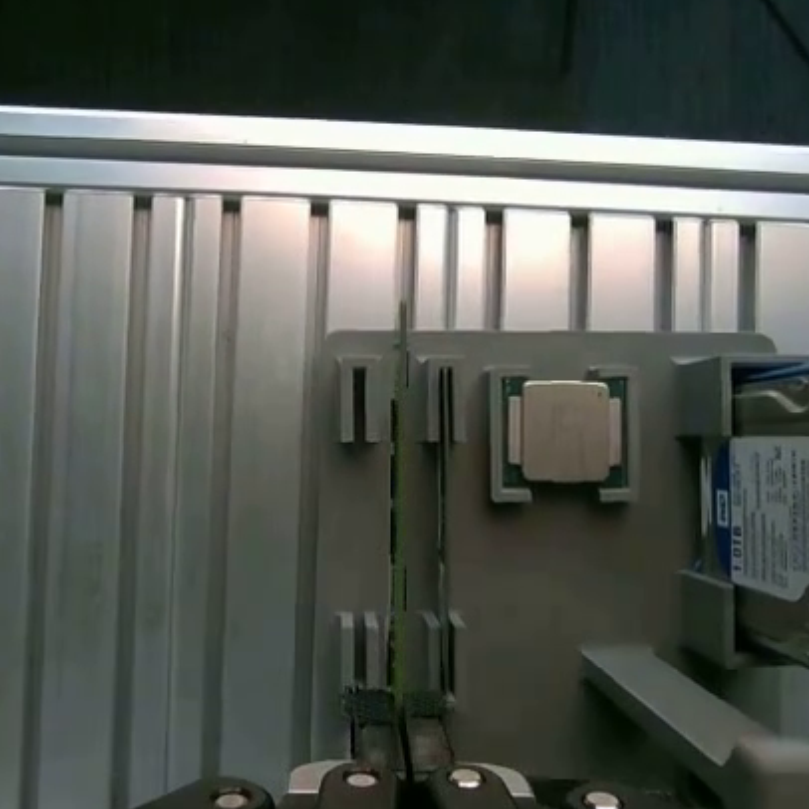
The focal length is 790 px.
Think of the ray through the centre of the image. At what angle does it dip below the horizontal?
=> 83 deg
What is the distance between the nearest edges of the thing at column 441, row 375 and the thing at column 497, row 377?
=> 1.4 cm
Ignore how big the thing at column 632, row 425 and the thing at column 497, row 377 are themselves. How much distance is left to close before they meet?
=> 2.7 cm
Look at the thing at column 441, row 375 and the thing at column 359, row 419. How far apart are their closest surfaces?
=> 1.6 cm
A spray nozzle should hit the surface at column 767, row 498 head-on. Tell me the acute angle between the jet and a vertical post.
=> 89 deg
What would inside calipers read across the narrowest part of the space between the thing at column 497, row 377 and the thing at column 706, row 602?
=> 7.7 cm
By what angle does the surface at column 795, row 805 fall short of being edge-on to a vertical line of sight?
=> 88 deg
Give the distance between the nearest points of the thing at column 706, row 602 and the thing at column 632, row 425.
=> 3.9 cm
